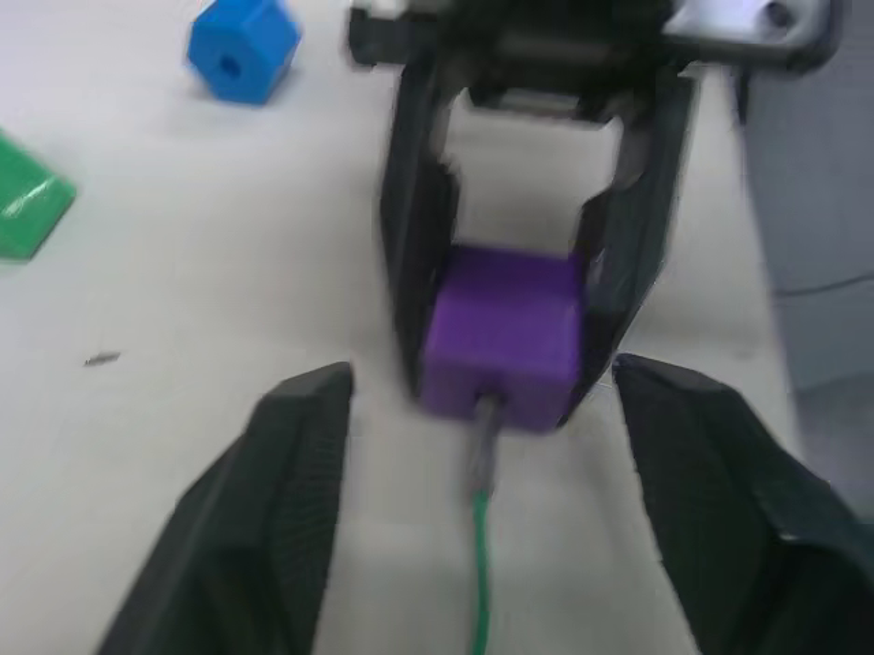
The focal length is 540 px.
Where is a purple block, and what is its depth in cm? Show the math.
Location: (501, 335)
Edges: (428, 330), (581, 347)
Size in the image = √((581 - 428)² + (347 - 330)²) = 154 px
True size ≈ 3.1 cm
Distance = focal length × true size / size in the image = 540 × 3.1 / 154 = 10.9 cm
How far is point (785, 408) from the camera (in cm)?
12.5
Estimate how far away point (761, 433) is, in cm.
6.7
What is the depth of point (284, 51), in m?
0.189
